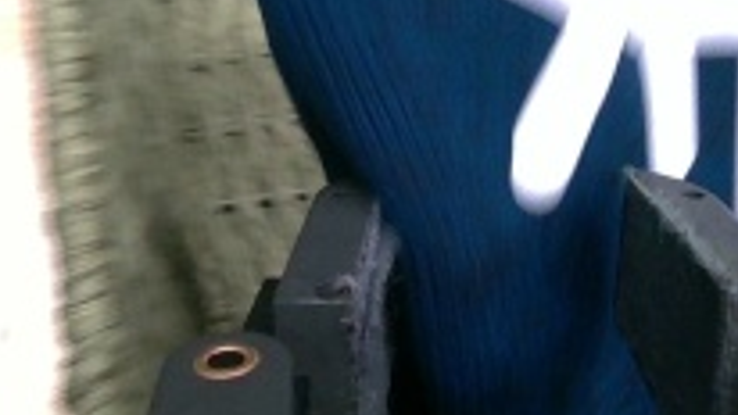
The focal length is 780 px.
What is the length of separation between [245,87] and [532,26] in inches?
5.89

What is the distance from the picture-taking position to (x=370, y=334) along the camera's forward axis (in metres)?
0.081

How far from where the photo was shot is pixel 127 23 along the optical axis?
0.151m

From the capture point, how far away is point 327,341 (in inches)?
2.94

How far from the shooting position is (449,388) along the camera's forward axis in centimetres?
9.2

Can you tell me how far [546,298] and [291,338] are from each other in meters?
0.037

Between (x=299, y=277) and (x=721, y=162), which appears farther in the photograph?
(x=721, y=162)

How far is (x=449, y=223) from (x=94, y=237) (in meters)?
0.042

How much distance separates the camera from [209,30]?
9.57 inches

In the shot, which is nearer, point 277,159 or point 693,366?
point 693,366

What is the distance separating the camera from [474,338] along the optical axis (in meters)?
0.093

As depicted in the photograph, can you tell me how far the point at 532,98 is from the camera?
0.322 feet

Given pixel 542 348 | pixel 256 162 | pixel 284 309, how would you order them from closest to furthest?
pixel 284 309, pixel 542 348, pixel 256 162

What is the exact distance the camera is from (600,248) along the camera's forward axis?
101 millimetres

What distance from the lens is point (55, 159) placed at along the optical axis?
0.098 m

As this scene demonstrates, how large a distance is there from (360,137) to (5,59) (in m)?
0.181

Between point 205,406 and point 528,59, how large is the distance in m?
0.059

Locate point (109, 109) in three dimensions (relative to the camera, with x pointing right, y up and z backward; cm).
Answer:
(-3.6, 1.4, -11.3)

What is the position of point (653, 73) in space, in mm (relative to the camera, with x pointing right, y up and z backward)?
(40, 19, -106)

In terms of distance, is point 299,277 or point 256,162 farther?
point 256,162

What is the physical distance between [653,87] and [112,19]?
9.0 centimetres

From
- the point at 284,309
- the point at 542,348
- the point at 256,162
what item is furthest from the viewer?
the point at 256,162

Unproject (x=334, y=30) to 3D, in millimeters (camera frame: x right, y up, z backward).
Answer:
(-4, 21, -92)
